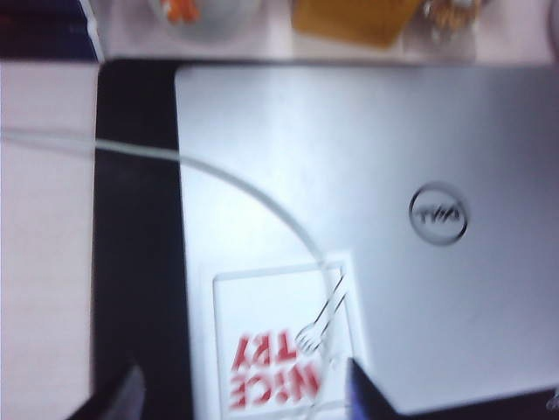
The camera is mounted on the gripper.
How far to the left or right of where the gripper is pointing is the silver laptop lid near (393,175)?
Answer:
77 millimeters to the right
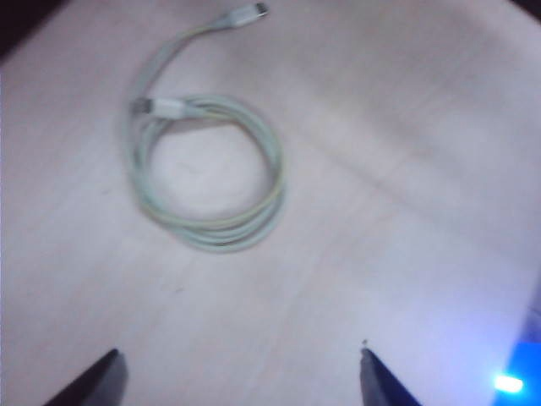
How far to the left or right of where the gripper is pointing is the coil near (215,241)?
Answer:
24 millimeters to the left
